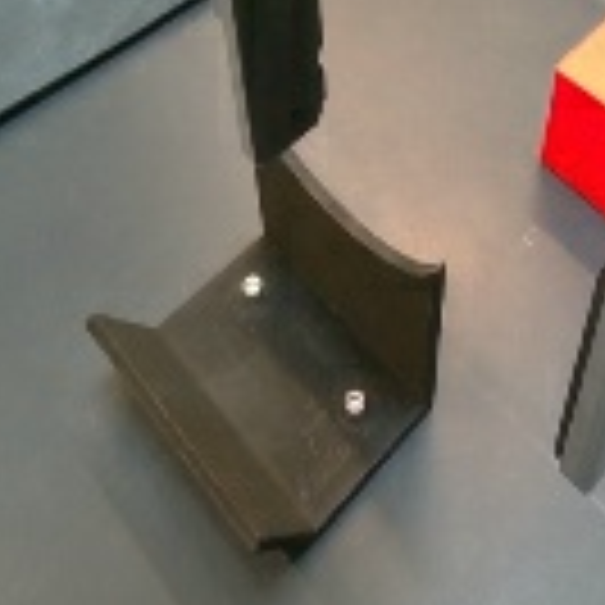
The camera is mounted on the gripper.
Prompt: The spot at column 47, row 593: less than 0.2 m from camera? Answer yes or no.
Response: no

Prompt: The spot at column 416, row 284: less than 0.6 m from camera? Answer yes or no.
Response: yes

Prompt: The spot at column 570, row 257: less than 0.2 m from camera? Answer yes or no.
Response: no

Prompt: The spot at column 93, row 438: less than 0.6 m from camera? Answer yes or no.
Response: yes

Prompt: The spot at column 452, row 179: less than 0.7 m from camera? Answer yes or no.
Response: yes

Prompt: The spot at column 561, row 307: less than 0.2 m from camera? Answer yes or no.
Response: no

